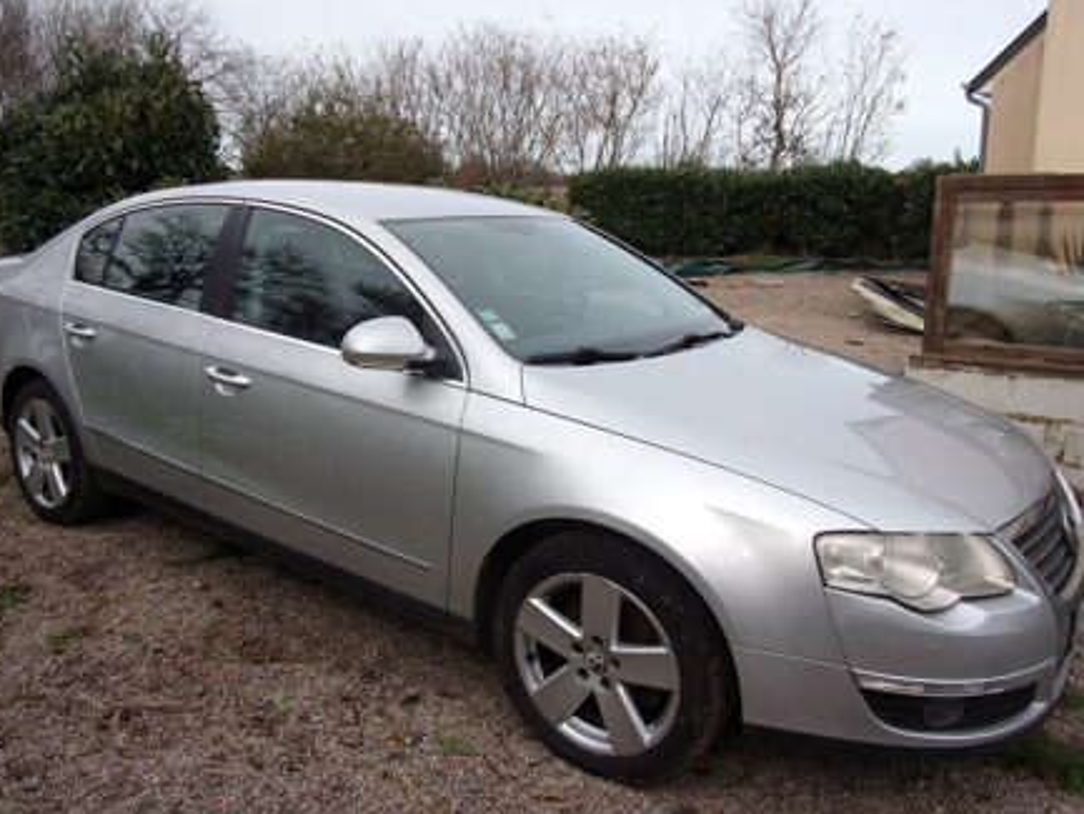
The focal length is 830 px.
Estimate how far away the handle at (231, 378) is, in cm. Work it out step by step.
Endpoints: (203, 370), (252, 384)
Actual span ~ 16.7 cm
Span in pixels = sqrt((252 - 203)**2 + (384 - 370)**2) = 51 px
Distance from the camera = focal length * actual span / span in pixels = 830 * 16.7 / 51 = 271.8 cm
